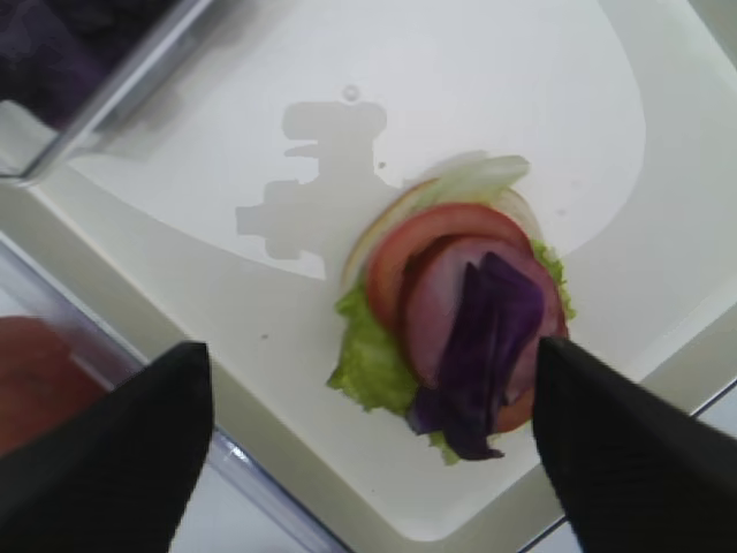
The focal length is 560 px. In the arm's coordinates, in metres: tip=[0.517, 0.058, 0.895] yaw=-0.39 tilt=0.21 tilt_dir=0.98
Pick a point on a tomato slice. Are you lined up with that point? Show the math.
Tomato slice: pixel (397, 259)
Going straight down, the gripper lands at: (361, 290)
Error right in the picture ≈ 0.013 m
Error up in the picture ≈ 0.012 m
Picture right, in the arm's axes = (cos(yaw), sin(yaw)) = (cos(-0.39), sin(-0.39)) = (0.925, -0.380)
Picture up, in the arm's axes = (-sin(yaw), cos(yaw)) = (0.380, 0.925)
Move = error right × picture right + error up × picture up = 0.013 × (0.925, -0.380) + 0.012 × (0.380, 0.925) = (0.017, 0.006) m
Goal = tip + move = (0.517, 0.058) + (0.017, 0.006) = (0.534, 0.064) m
Length of the move = √(0.017² + 0.006²) = 0.018 m
Lined up (within 0.02 m)? 0.018 < 0.02, so yes
